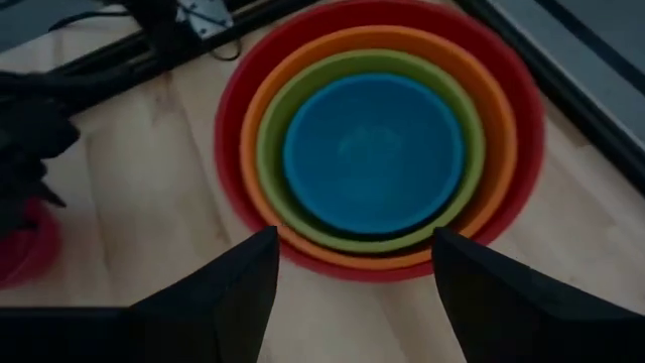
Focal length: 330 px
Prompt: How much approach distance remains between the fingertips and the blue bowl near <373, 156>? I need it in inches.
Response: 8.1

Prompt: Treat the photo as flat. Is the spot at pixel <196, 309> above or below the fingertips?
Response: below

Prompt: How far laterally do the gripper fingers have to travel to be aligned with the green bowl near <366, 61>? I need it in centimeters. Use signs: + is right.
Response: 2.9

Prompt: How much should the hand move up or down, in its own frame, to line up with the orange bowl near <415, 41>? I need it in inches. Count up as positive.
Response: 2.8

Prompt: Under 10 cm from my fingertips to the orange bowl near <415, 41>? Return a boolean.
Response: false

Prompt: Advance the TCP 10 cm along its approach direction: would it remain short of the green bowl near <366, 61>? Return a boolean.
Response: true

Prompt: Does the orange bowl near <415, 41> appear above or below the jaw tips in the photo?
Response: above

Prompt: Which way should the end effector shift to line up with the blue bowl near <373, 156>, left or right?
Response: right

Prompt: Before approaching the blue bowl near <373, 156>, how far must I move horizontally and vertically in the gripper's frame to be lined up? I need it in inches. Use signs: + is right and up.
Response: [1.4, -1.2]

